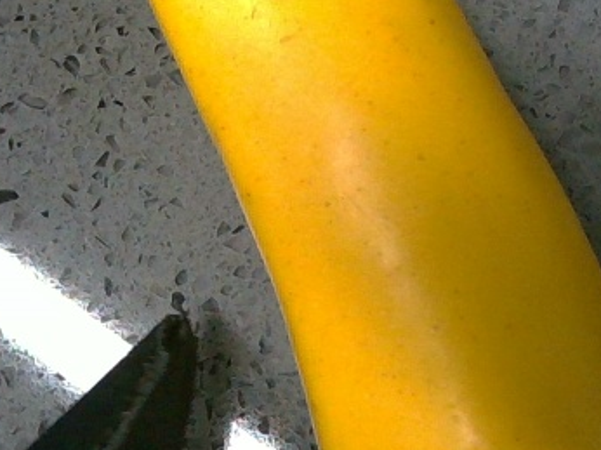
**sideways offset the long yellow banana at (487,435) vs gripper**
right by 0.3 inches

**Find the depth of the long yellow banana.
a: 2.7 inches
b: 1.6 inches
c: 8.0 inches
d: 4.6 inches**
a

